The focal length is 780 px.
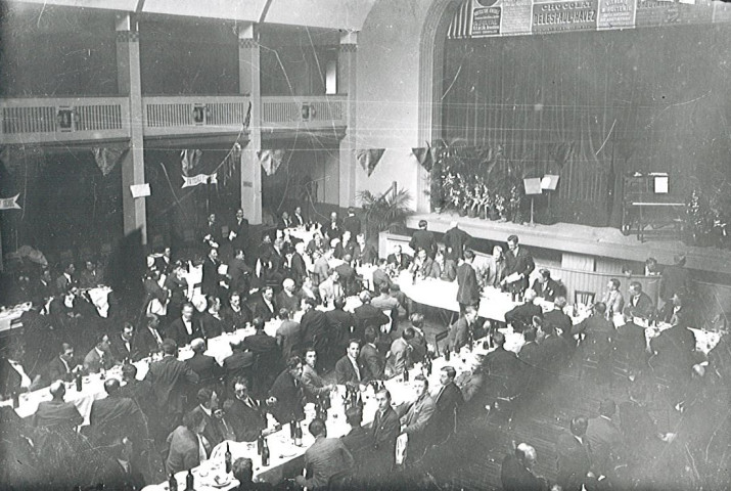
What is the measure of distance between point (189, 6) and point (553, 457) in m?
14.2

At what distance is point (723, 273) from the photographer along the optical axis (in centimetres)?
1531

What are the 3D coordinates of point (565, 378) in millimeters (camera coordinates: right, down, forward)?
(2948, 1963, 11516)

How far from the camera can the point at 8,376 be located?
9656mm

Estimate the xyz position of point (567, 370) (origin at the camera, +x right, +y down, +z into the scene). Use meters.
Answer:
(2.97, 1.83, 11.47)

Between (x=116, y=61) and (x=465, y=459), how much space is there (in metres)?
14.9

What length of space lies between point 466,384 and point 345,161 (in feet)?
49.7

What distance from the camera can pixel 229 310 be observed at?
12109mm

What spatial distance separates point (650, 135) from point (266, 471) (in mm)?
14654

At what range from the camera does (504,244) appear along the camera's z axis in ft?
65.5

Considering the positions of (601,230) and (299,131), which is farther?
(299,131)

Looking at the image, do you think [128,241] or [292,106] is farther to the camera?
[292,106]

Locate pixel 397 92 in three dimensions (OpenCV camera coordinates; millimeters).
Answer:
(938, -4525, 23172)

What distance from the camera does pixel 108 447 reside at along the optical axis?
8.81 meters

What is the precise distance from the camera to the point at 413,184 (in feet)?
76.3

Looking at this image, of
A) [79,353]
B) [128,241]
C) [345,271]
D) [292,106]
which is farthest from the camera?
[292,106]

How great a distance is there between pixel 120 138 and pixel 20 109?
2933 mm

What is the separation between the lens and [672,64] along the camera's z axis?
1855 centimetres

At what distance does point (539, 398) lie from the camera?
1130cm

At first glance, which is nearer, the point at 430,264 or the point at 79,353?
the point at 79,353

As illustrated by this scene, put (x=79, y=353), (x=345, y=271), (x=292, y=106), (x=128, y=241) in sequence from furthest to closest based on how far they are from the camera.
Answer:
1. (x=292, y=106)
2. (x=128, y=241)
3. (x=345, y=271)
4. (x=79, y=353)

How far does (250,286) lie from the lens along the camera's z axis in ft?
46.2

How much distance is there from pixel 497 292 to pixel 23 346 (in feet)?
26.2
